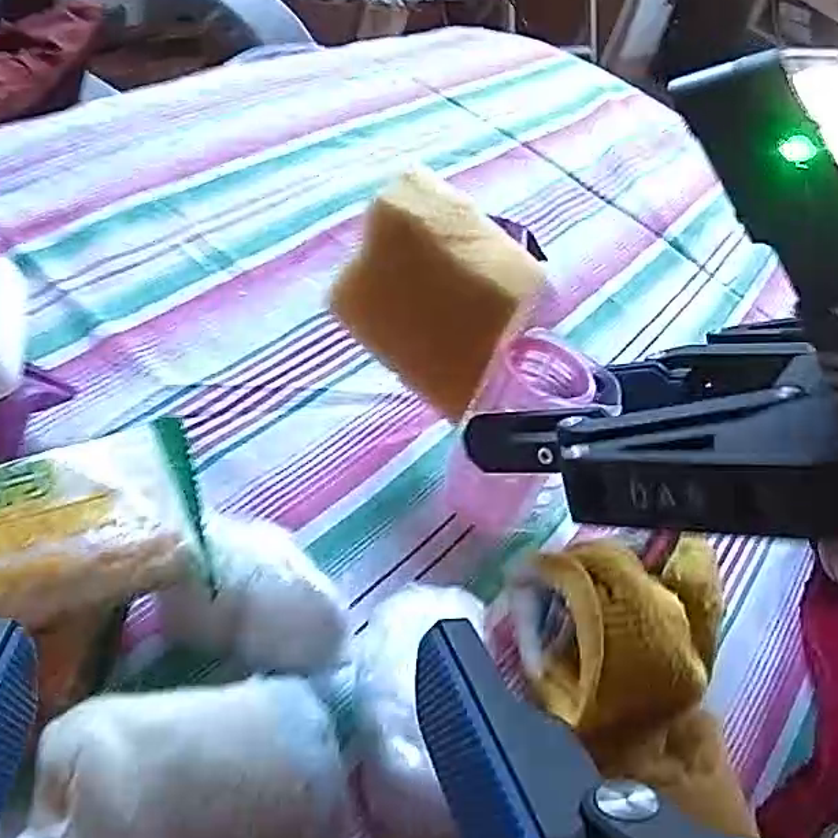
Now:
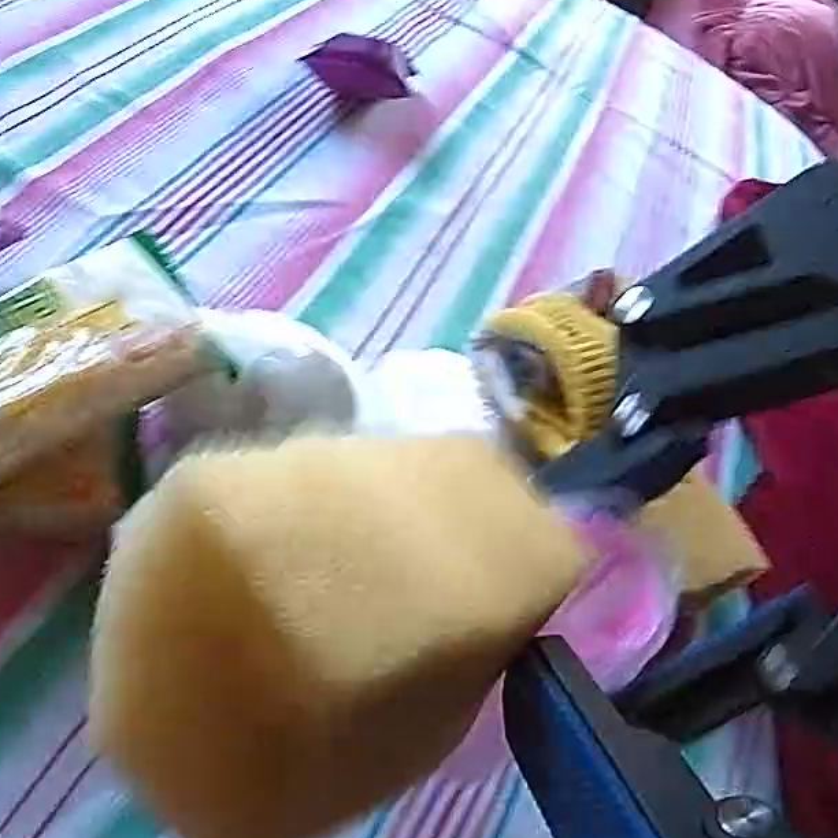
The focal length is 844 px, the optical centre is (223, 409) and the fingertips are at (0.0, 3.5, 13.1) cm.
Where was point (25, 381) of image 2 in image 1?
out of view
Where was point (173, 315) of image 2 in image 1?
[160, 520]
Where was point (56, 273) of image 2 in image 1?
[65, 453]
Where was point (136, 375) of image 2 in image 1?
[105, 576]
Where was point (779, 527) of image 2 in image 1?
[805, 814]
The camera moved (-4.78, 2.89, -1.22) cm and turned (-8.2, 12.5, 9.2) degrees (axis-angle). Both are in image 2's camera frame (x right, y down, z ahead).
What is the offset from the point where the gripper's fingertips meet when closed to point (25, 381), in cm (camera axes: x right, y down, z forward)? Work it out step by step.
Match in image 1: out of view, so can't triangulate
Depth ≈ 20.5 cm
Right of the camera = (x - centre x) · depth / focal length = (25 - 223) · 20.5 / 844 = -4.8 cm
Down from the camera = (y - centre y) · depth / focal length = (381 - 409) · 20.5 / 844 = -0.7 cm
Offset = (right, down, depth) - fingertips = (-4.8, -0.7, 20.5) - (0.0, 3.5, 13.1) = (-4.8, -4.2, 7.4) cm
Between the fingers? no
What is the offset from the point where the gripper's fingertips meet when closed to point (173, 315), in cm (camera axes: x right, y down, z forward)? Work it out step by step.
Match in image 1: (160, 520)
Lens distortion: small
Corrected for the turn = (160, 520) rotated by (8.2, -12.5, -9.2) degrees = (-20, 425)
Parallax in x = -20 - 173 = -193 px
Pixels from centre = -20 - 223 = -243 px
Depth = (focal length · move right - pixels from centre · move ahead) / parallax = (844 · (-4.78) - (-243) · (-1.22)) / (-193) = (-4034.32 - 296.46) / (-193) = -4330.78 / (-193) = 22.4 cm
Right of the camera = (x - centre x) · depth / focal length = (173 - 223) · 22.4 / 844 = -1.3 cm
Down from the camera = (y - centre y) · depth / focal length = (315 - 409) · 22.4 / 844 = -2.5 cm
Offset = (right, down, depth) - fingertips = (-1.3, -2.5, 22.4) - (0.0, 3.5, 13.1) = (-1.3, -6.0, 9.3) cm
Between the fingers? no
